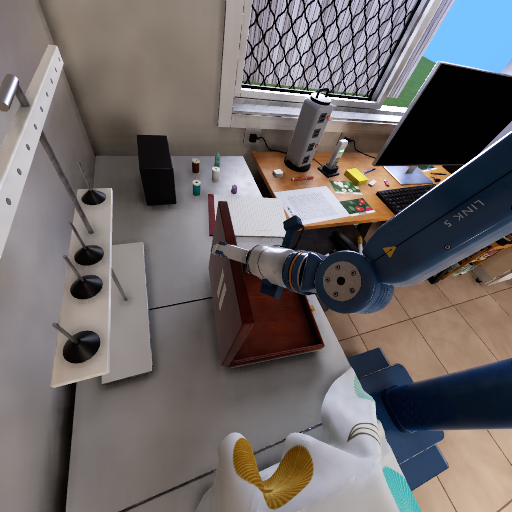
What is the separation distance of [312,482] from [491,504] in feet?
5.418

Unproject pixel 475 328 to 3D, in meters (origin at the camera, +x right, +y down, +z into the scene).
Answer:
(1.622, 0.536, 1.769)

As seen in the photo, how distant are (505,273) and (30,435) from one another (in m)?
2.752

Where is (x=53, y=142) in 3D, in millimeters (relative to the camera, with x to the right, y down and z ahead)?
(-547, -306, 646)

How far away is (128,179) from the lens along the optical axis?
2.969 feet

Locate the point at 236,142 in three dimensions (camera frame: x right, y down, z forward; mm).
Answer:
(-99, -577, 1217)

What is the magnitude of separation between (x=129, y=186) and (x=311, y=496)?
3.173ft

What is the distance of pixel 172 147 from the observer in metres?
1.138

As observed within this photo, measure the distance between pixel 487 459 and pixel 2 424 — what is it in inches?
79.19

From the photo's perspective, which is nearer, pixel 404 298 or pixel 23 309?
pixel 23 309

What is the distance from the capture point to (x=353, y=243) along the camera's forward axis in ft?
3.299

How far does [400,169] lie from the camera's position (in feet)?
4.642

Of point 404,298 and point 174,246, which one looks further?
point 404,298

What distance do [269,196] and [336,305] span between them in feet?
3.228

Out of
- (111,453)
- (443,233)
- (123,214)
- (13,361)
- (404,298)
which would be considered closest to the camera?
(443,233)

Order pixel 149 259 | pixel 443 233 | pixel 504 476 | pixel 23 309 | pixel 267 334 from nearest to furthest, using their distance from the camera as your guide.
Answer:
1. pixel 443 233
2. pixel 23 309
3. pixel 267 334
4. pixel 149 259
5. pixel 504 476

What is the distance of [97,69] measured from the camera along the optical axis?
83.9cm

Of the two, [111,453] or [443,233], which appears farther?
[111,453]

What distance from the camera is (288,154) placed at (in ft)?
3.915

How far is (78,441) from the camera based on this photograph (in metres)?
0.455

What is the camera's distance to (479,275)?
203.0 cm

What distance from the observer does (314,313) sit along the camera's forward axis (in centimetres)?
71.7

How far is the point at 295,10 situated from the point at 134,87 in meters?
4.735
